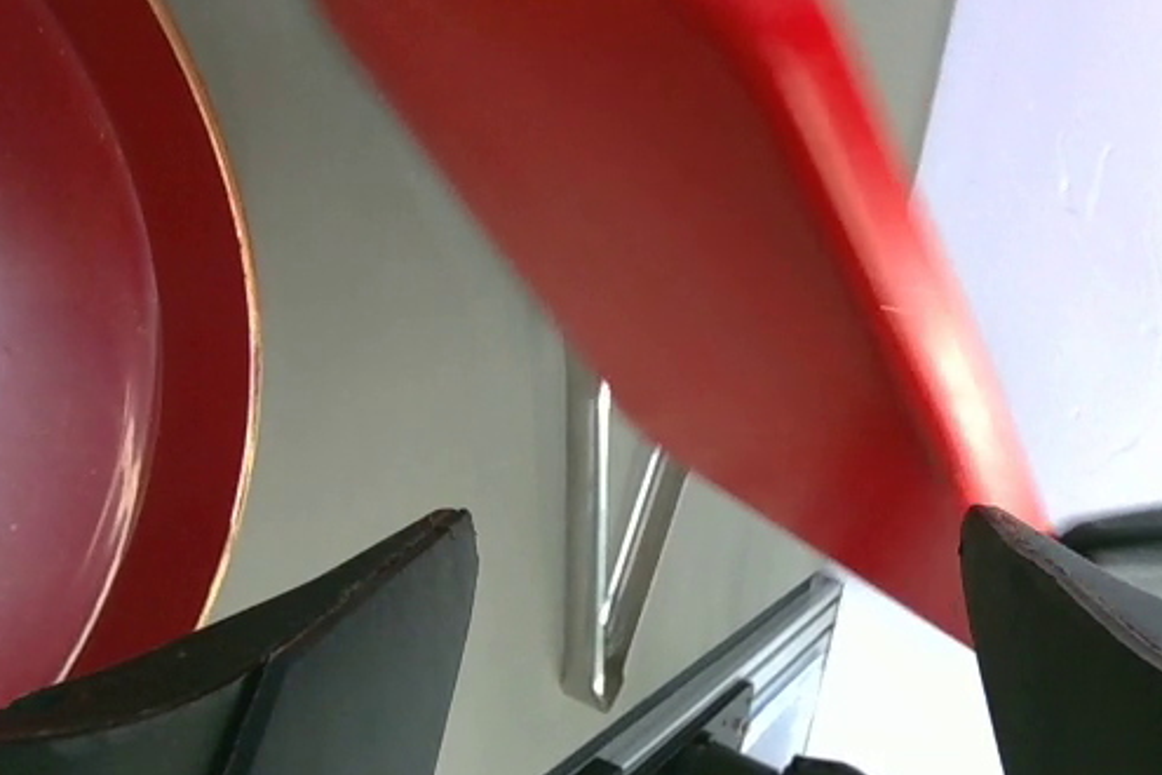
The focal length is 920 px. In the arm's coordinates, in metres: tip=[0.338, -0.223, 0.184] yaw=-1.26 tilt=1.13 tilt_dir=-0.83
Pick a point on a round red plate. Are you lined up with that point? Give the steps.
Round red plate: at (99, 297)
Going straight down, the gripper lands at: (117, 346)
Offset right in the picture ≈ 0.000 m
Offset up in the picture ≈ 0.013 m
Picture right, in the arm's axes = (cos(yaw), sin(yaw)) = (cos(-1.26), sin(-1.26)) = (0.306, -0.952)
Picture up, in the arm's axes = (-sin(yaw), cos(yaw)) = (0.952, 0.306)
Move = offset right * picture right + offset up * picture up = 0.000 * (0.306, -0.952) + 0.013 * (0.952, 0.306) = (0.012, 0.004) m
Goal = tip + move = (0.338, -0.223) + (0.012, 0.004) = (0.350, -0.219) m
Length of the move = sqrt(0.012^2 + 0.004^2) = 0.013 m
Lined up (within 0.02 m)? 0.013 < 0.02, so yes
